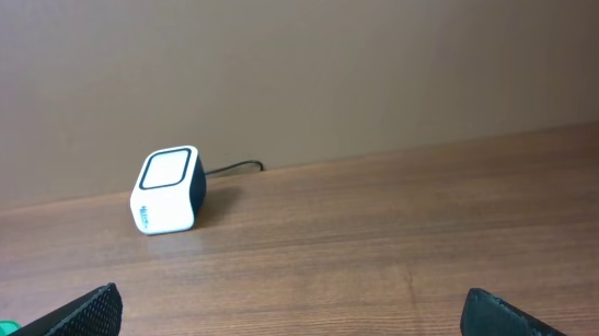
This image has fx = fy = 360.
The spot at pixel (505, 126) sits 589 mm from the camera.
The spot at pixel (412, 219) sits 428 mm from the camera.
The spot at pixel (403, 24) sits 529 mm from the camera.
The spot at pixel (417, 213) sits 438 mm from the camera.
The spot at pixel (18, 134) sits 636 mm from the camera.
